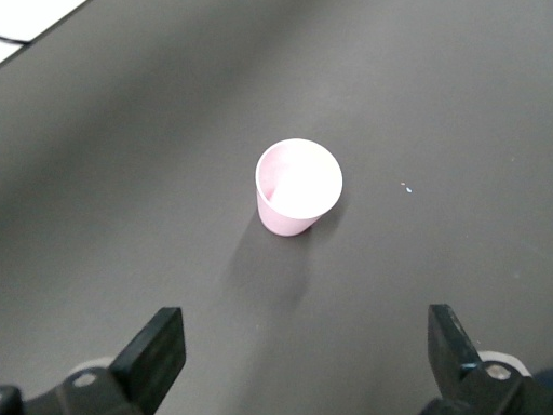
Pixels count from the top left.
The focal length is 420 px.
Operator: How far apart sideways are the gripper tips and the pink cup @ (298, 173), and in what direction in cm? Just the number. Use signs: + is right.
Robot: -2.5
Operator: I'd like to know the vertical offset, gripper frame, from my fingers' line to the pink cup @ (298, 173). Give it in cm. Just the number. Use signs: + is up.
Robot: +4.2
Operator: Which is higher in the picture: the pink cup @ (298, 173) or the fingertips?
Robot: the pink cup @ (298, 173)
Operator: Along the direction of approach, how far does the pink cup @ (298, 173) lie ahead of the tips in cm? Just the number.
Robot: 25.2
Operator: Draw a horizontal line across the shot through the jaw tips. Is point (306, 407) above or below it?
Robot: below
